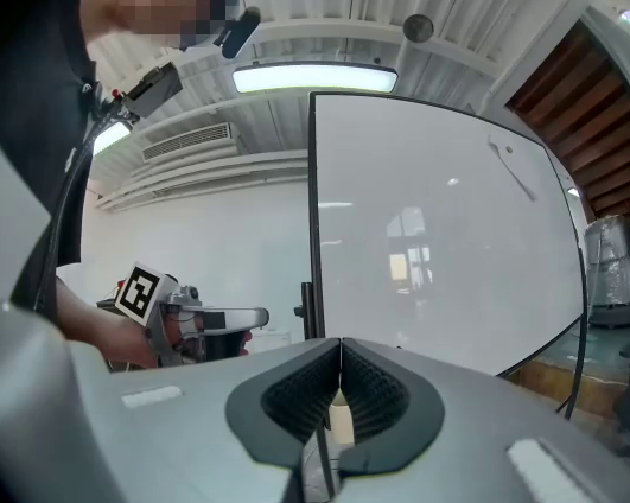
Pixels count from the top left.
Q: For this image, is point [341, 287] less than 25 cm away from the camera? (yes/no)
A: No
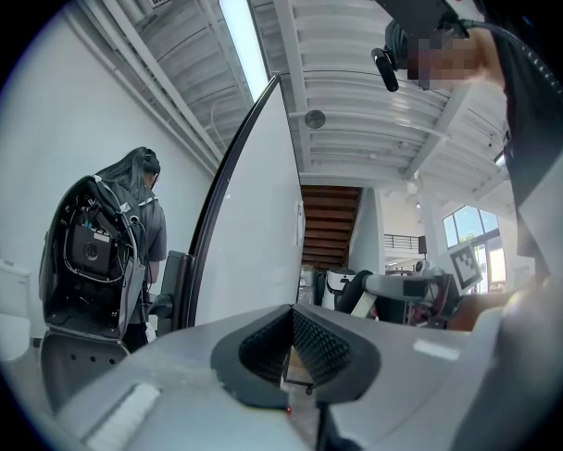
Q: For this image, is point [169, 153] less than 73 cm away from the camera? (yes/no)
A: No
